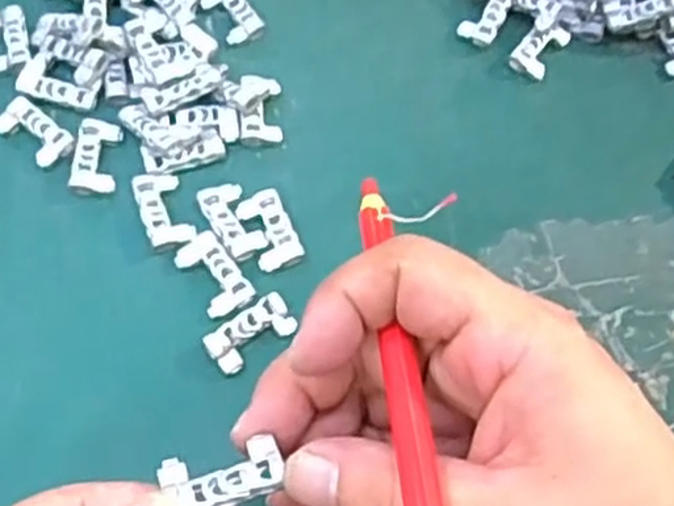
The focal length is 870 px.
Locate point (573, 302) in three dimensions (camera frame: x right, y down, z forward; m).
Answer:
(0.086, 0.018, 0.315)

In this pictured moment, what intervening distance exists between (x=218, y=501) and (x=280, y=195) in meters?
0.140

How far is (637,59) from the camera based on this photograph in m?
0.368

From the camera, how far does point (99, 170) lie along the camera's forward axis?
1.053 feet

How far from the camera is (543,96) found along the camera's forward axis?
13.97 inches

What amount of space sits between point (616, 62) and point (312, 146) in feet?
0.454

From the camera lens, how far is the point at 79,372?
0.288 meters

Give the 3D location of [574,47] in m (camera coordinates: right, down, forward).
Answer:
(0.102, -0.088, 0.368)

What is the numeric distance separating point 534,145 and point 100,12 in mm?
183

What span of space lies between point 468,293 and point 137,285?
0.144 meters

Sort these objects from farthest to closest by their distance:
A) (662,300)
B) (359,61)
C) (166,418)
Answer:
(359,61) > (662,300) > (166,418)

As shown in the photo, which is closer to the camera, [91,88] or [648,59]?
[91,88]

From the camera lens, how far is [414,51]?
362mm

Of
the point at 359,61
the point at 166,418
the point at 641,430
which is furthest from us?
the point at 359,61

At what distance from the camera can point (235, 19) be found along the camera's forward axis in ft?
1.177

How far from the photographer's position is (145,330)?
297 mm

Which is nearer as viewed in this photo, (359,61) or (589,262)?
(589,262)

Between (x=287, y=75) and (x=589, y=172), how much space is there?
0.127m

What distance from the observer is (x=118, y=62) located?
0.340 metres

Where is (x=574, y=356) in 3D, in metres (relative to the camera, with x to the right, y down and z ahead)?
(0.054, 0.023, 0.197)

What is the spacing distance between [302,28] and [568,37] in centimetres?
11.4

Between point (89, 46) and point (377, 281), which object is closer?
point (377, 281)

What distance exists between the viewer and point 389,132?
0.342 meters
